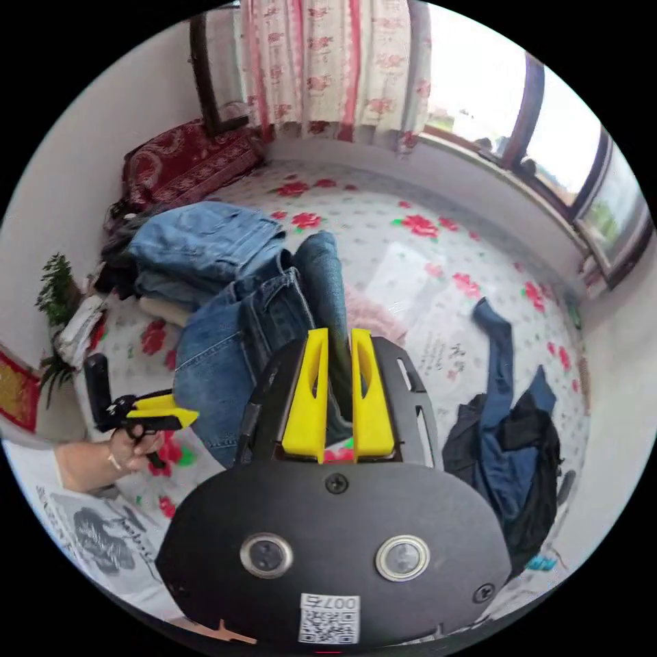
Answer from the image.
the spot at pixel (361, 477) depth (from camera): 4.5 cm
